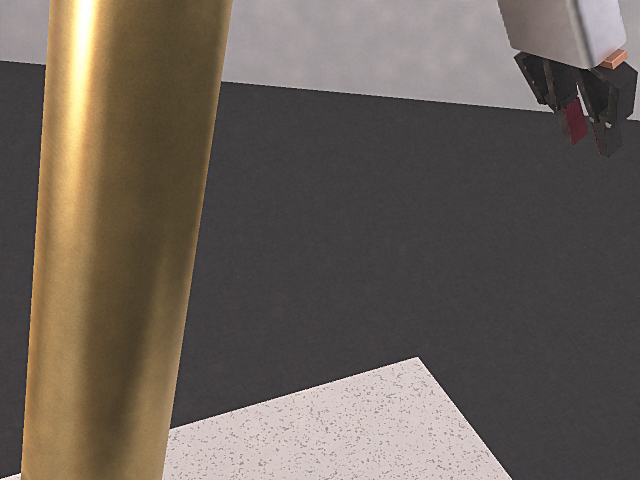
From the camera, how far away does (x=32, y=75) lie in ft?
11.080

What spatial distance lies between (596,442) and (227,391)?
0.781 metres

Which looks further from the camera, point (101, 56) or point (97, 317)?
point (97, 317)

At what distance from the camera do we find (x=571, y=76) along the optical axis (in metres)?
0.748

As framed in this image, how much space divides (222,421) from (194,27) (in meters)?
0.627

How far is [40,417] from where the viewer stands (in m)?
0.538

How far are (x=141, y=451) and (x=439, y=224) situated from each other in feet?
7.391

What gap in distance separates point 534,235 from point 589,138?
0.582 m

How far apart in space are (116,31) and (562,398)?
1958 millimetres

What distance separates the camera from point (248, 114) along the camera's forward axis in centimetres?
321.3

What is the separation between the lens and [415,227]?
2746 mm

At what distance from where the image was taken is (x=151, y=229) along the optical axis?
479 millimetres

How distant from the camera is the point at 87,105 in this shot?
0.446 metres

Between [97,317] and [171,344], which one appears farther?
[171,344]

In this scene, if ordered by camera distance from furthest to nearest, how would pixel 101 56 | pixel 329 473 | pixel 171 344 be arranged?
1. pixel 329 473
2. pixel 171 344
3. pixel 101 56

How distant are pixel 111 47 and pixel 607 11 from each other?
1.201 feet

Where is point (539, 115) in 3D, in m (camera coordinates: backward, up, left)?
(-3.270, 0.394, -0.694)

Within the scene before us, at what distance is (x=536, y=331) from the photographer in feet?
7.931

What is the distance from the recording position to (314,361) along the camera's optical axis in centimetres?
230.9

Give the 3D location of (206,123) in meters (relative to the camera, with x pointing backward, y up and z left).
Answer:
(-0.475, 0.054, 0.052)

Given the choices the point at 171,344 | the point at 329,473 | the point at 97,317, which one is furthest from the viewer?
the point at 329,473

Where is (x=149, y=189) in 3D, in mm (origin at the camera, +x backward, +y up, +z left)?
(-468, 23, 77)

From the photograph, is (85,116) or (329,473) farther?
(329,473)
